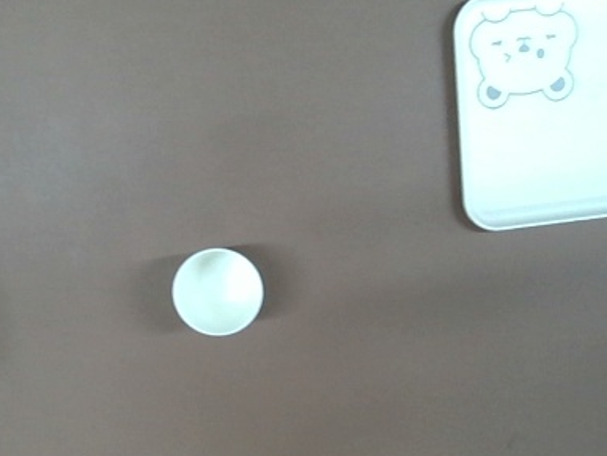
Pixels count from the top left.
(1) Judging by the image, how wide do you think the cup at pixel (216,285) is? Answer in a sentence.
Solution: I'd say 80 mm.
